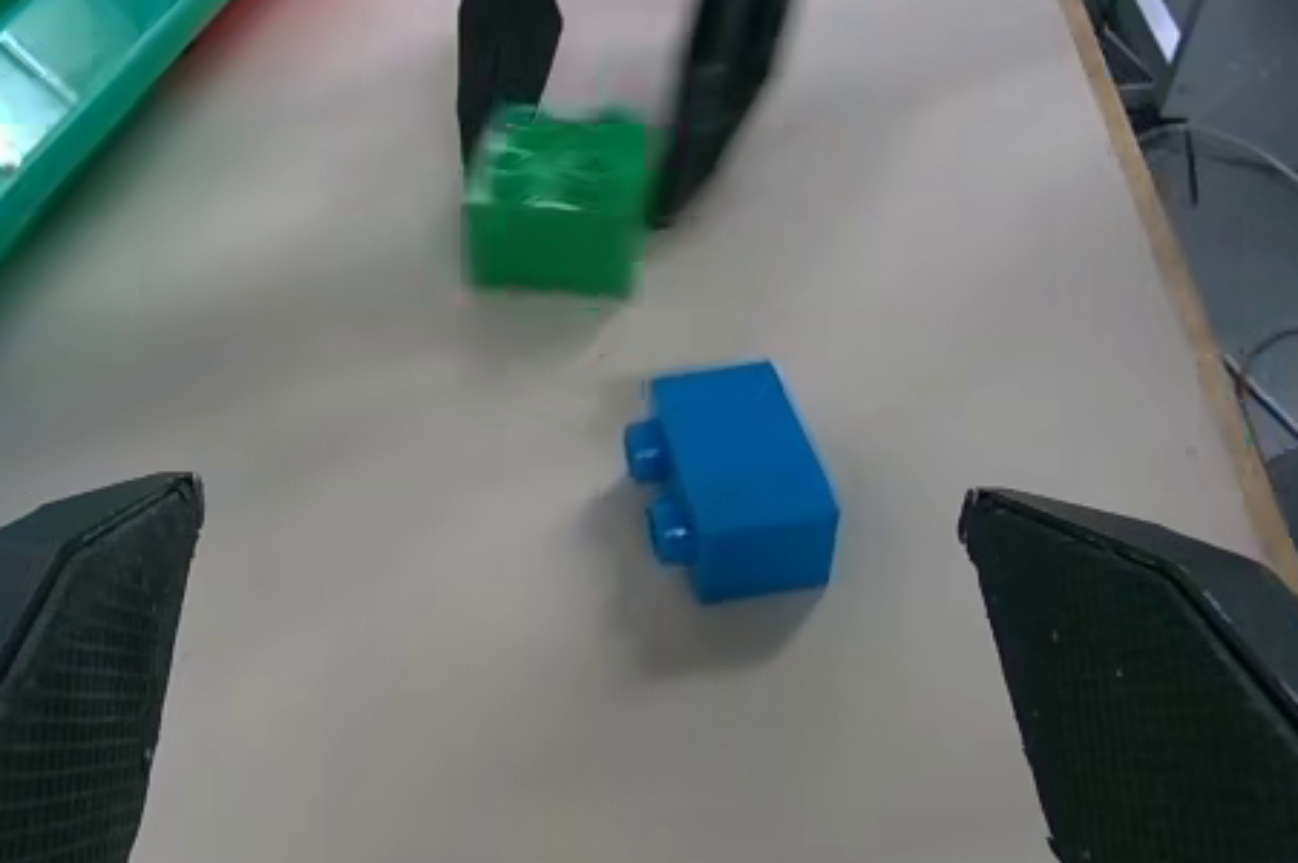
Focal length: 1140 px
How far should the jaws open to grab the square green block located at 559,185?
A: 18 mm B: 32 mm
Answer: B
